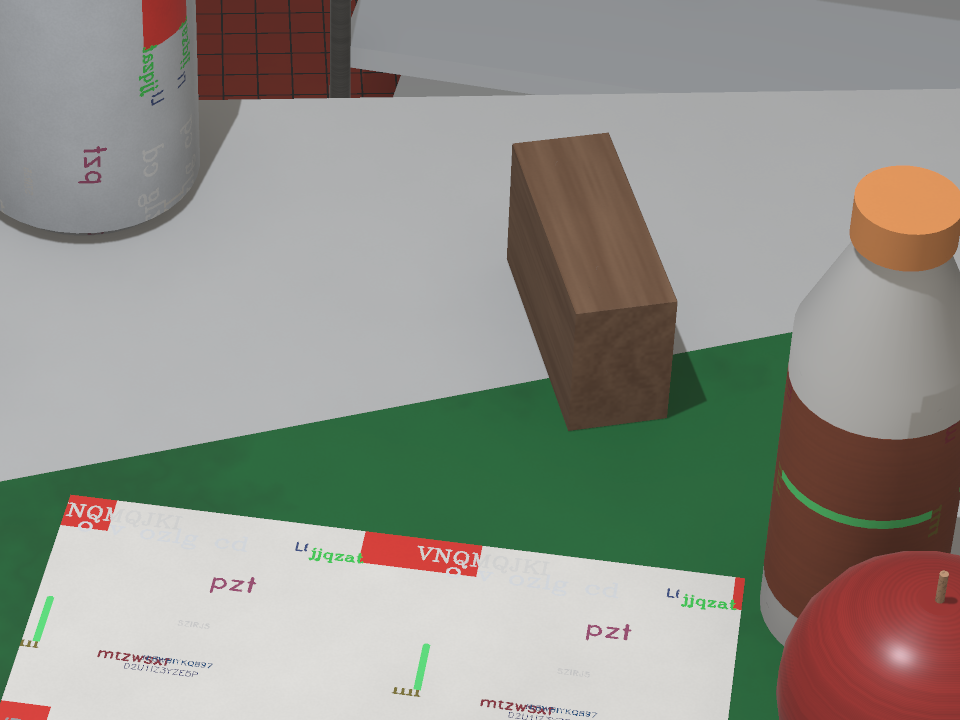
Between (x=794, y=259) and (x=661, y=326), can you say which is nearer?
(x=661, y=326)

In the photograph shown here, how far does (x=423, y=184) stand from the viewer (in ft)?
3.90

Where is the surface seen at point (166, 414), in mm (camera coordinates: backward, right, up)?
(-1097, -100, -17)

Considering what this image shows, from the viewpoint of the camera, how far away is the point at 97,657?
3.332ft

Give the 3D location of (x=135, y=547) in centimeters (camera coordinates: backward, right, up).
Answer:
(-105.0, -10.5, -5.7)

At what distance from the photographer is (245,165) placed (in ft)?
3.92

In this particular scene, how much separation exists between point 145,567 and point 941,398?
0.828 ft

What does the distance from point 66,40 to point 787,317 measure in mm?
254

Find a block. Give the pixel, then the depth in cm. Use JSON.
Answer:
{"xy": [590, 281], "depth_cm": 107.4}

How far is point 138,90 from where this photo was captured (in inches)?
44.19

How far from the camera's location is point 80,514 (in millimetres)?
1060

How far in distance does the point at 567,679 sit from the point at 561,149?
0.20m

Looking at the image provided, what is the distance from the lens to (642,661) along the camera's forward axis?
1.02m

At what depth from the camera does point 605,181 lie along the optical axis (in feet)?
3.65

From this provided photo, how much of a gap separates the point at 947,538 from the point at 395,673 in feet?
0.55

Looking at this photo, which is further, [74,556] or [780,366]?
[780,366]

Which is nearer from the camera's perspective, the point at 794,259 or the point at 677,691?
the point at 677,691

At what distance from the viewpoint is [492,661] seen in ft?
3.35
